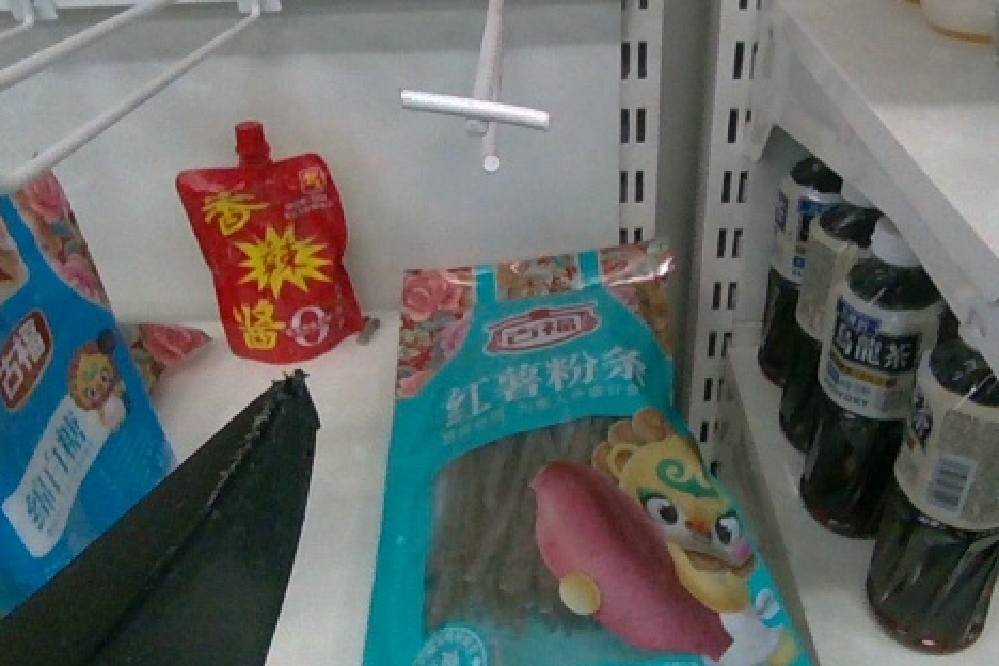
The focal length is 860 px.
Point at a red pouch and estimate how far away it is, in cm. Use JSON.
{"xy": [276, 261], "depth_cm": 57.1}
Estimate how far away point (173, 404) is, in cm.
56.5
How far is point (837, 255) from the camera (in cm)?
50.3
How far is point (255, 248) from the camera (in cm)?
56.3
